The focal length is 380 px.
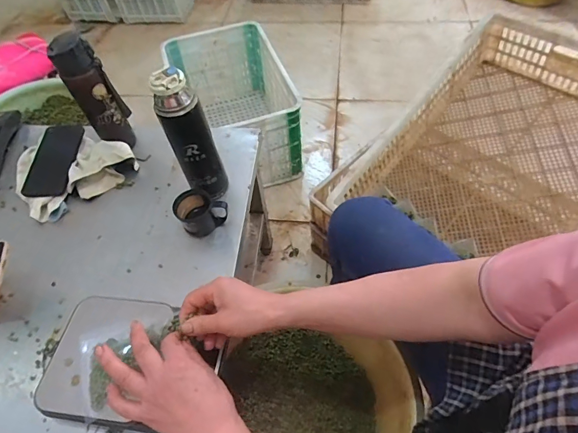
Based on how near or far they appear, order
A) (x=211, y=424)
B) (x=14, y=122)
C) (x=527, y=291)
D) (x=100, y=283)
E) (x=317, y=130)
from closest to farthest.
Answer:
(x=527, y=291), (x=211, y=424), (x=100, y=283), (x=14, y=122), (x=317, y=130)

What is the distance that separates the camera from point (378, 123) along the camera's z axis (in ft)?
5.08

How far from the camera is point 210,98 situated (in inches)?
64.41

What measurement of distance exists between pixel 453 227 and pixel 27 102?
1.34 meters

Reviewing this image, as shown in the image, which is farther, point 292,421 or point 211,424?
point 292,421

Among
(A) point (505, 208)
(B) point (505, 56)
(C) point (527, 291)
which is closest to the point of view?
(C) point (527, 291)

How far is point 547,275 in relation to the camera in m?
0.30

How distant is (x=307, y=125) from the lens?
1492 mm

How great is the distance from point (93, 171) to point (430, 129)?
2.832ft

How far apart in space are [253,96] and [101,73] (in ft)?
3.39

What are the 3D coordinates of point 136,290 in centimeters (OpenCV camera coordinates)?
(-24.4, 11.9, 60.3)

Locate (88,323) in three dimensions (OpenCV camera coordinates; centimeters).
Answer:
(-26.9, 14.5, 50.8)

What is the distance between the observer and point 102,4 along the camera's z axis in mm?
2149

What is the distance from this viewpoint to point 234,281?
0.46m

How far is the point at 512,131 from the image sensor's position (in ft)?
3.31

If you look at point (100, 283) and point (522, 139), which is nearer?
point (100, 283)

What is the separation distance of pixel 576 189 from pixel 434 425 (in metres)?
0.72

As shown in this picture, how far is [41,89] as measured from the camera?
3.931 ft

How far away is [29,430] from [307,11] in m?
2.08

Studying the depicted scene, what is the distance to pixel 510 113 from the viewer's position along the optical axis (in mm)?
1033

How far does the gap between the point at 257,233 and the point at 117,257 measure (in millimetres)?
364

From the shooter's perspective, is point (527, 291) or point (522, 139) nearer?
point (527, 291)

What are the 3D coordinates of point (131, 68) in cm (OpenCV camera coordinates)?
(-81.3, -76.7, 195.2)
